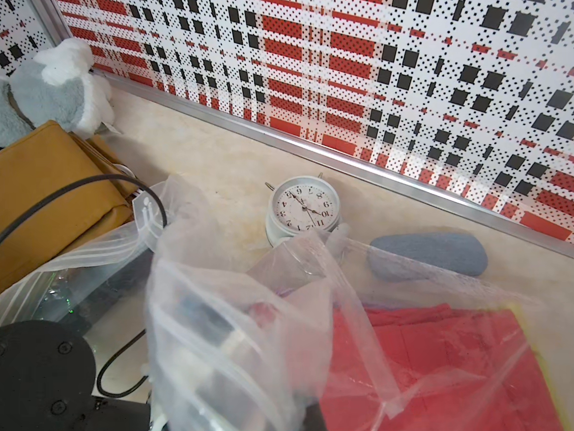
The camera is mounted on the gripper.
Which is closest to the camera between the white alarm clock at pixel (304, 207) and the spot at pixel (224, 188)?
The white alarm clock at pixel (304, 207)
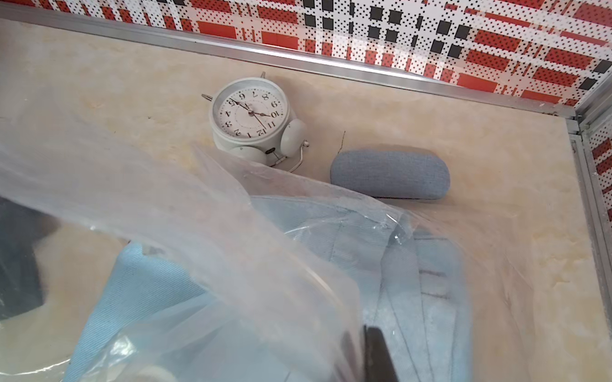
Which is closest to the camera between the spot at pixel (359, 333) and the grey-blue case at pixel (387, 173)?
The spot at pixel (359, 333)
